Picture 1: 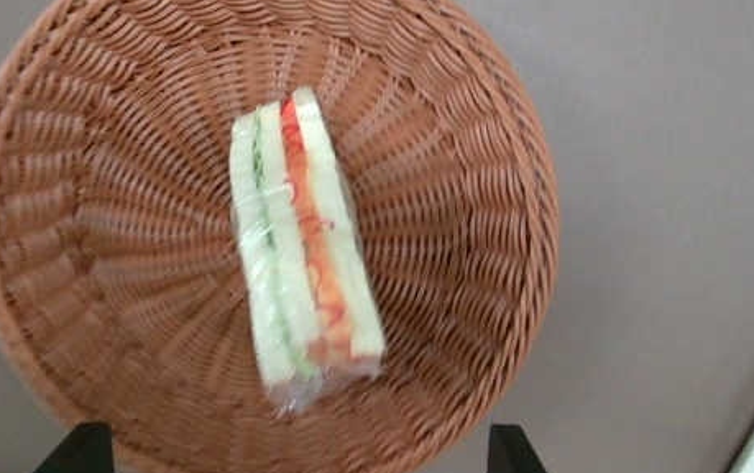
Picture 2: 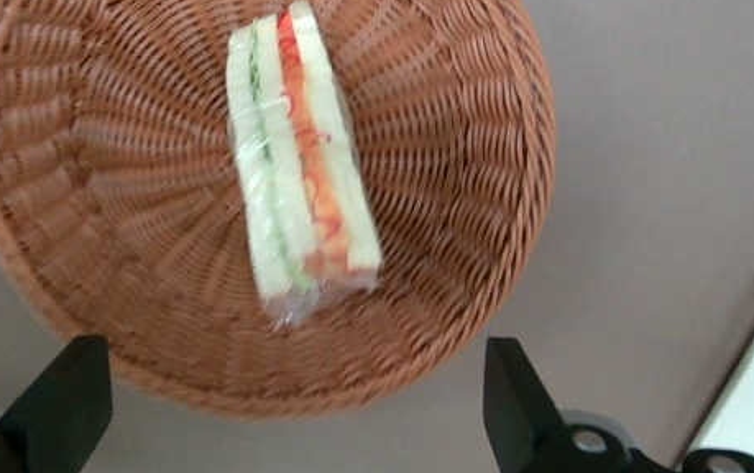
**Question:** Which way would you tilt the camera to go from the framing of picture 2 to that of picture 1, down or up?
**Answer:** up

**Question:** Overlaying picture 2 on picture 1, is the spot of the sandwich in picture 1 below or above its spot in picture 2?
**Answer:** below

